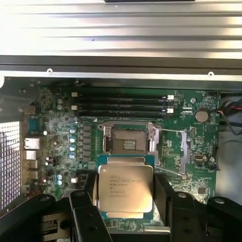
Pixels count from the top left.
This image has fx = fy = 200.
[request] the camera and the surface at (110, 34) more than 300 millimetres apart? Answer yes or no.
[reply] No.
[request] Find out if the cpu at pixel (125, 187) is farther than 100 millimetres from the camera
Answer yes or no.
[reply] Yes.
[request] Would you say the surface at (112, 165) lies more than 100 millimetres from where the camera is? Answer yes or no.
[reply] Yes.
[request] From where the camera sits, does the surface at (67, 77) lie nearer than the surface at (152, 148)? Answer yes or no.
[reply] Yes.
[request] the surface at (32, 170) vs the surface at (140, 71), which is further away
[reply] the surface at (32, 170)
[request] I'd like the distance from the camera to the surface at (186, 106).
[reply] It's 325 millimetres away.
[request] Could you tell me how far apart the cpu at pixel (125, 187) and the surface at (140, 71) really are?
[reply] Roughly 96 millimetres.
